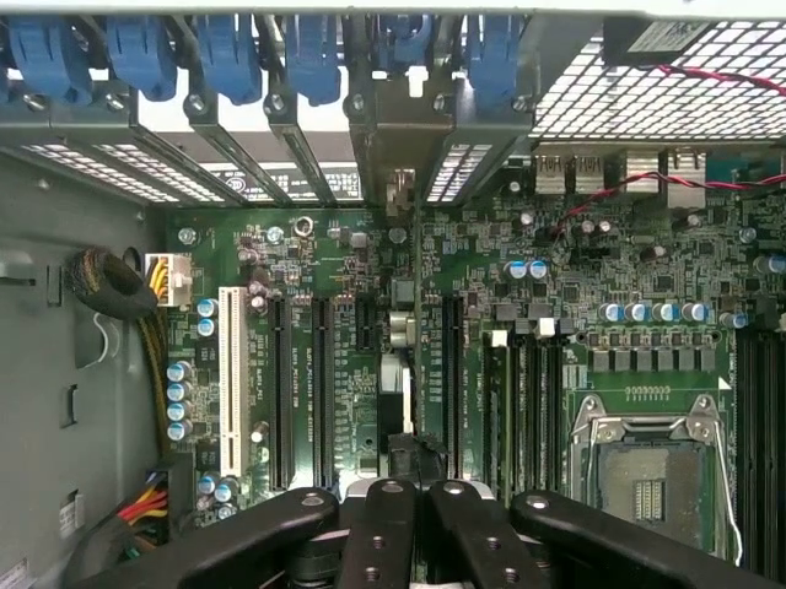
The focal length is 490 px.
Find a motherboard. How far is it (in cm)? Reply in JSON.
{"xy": [558, 346], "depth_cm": 22.6}
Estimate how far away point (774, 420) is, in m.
0.232
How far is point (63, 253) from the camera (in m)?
0.167
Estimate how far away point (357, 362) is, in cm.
23.1
